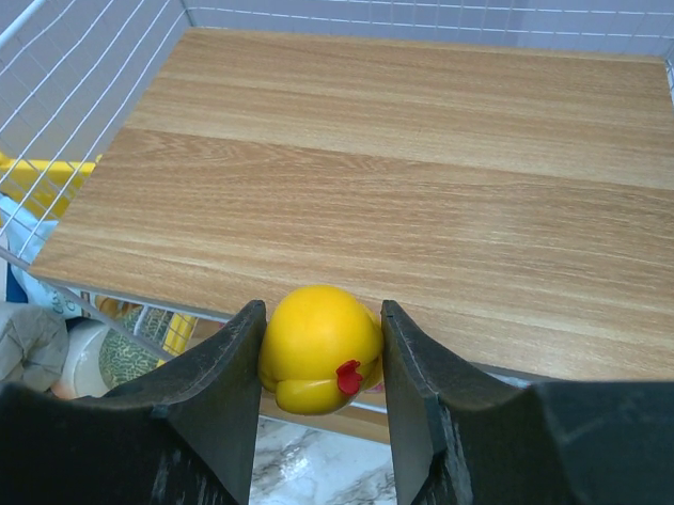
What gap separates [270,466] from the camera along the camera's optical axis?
52.3 cm

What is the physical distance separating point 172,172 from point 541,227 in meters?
0.180

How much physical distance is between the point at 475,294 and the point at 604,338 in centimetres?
4.9

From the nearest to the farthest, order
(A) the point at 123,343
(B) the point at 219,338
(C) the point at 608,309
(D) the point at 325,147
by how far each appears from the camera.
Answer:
1. (B) the point at 219,338
2. (C) the point at 608,309
3. (D) the point at 325,147
4. (A) the point at 123,343

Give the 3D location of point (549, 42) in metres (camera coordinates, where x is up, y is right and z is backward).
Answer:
(0.119, 0.120, -0.234)

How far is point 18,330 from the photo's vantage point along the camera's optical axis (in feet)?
1.375

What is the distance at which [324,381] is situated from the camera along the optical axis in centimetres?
11.8

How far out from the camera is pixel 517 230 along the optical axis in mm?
180

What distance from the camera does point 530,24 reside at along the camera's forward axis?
229mm

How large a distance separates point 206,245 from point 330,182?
0.214 ft

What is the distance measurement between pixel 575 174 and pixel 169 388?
192 mm

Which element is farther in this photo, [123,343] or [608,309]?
[123,343]

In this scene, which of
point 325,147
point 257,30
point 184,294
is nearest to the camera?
point 184,294

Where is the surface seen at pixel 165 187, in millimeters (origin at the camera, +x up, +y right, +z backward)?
(33, -87, -212)

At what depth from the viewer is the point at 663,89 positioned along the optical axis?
0.697 ft

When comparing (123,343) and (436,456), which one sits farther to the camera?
(123,343)

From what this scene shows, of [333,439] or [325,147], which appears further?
[333,439]

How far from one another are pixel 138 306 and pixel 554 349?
1.503 ft

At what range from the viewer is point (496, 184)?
0.194 m

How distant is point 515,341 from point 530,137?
0.107m

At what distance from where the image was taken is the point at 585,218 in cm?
18.0

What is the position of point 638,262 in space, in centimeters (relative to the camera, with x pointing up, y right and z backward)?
(-0.4, 12.3, -16.7)

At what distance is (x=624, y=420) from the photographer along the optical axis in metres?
0.032
